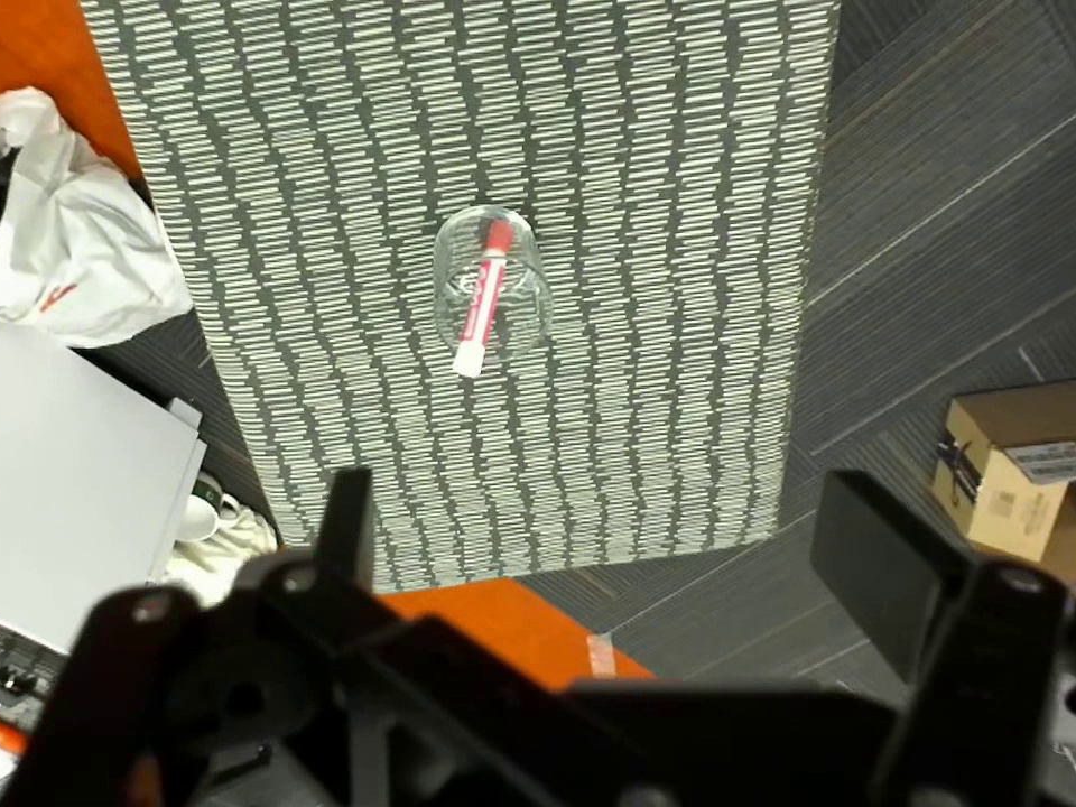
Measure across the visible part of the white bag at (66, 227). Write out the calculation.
Physical size ≈ 26.9 cm
Edges: (50, 334), (80, 136)
Size in the image = √((80 − 50)² + (334 − 136)²) = 200 px
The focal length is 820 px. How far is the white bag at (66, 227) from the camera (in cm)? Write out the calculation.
Depth = focal length × physical size / size in the image = 820 × 26.9 / 200 = 110.3 cm
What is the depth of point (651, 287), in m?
0.643
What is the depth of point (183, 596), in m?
0.110
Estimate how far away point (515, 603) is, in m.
1.757
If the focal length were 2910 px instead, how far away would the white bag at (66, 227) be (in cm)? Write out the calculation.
Depth = focal length × physical size / size in the image = 2910 × 26.9 / 200 = 391.4 cm
